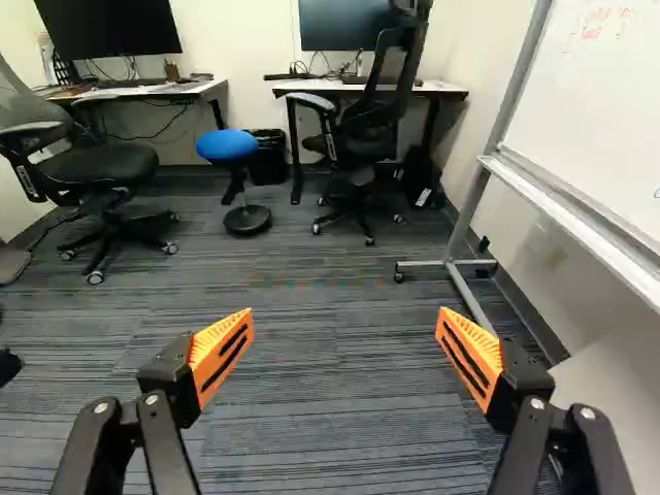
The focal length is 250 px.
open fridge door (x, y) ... not visible
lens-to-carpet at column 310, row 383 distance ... 94.0 cm
